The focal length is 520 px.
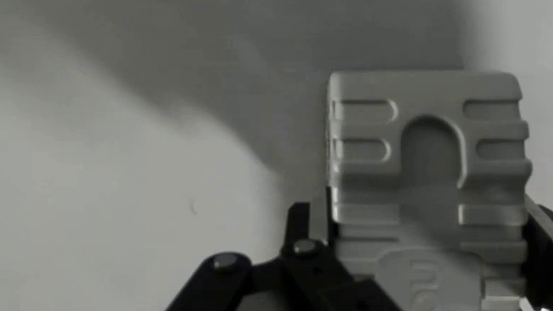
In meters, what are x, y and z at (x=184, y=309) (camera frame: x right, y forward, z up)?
(-0.018, 0.107, -0.031)

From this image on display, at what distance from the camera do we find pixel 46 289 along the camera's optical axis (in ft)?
0.665

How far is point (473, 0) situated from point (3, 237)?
182 mm

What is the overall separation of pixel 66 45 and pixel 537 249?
156 millimetres

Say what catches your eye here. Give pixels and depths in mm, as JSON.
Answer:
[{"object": "grey eraser", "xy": [429, 186], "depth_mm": 143}]

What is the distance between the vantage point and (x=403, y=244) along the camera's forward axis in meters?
0.142

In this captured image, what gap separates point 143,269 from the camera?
19.8 cm

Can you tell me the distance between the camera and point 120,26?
0.172 metres

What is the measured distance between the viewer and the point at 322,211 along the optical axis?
14.7cm

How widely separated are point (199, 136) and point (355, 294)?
97 mm

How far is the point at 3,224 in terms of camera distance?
0.195m

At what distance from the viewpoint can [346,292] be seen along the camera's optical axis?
101 mm

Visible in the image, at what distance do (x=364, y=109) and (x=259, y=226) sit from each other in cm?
6.7

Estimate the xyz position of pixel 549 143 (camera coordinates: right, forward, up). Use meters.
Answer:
(0.096, 0.176, 0.004)

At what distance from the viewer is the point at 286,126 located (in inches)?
7.06
